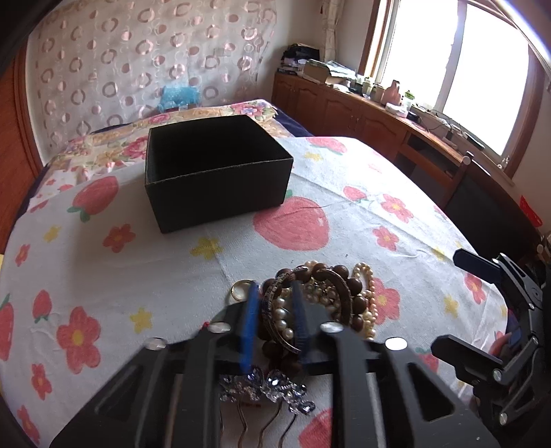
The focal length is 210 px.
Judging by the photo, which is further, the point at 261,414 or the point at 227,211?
the point at 227,211

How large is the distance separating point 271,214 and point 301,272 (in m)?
0.082

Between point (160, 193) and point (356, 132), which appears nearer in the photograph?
point (160, 193)

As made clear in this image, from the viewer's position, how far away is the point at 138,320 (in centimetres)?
12.2

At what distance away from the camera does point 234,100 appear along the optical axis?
69.04 inches

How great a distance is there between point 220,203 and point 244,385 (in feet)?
0.469

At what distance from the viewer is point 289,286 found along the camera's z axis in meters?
0.126

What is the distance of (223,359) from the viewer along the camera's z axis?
63 millimetres

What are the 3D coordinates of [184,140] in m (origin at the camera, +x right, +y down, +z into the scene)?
(-0.111, -0.115, 0.225)

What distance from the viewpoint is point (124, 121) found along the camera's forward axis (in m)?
1.337

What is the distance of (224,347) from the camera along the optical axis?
0.070 metres

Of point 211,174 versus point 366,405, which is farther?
point 211,174

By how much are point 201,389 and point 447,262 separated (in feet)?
0.971

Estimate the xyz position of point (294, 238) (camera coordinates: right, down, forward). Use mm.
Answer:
(18, 4, 196)

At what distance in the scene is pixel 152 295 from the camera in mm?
137

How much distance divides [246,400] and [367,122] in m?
1.503

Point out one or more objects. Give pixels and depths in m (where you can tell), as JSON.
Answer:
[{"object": "crystal hair comb", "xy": [266, 387], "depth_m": 0.093}, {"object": "patterned bangle", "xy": [272, 299]}, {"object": "gold ring", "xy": [240, 288]}, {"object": "open black box", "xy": [214, 172], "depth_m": 0.153}]

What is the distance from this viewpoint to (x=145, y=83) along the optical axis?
1.207m
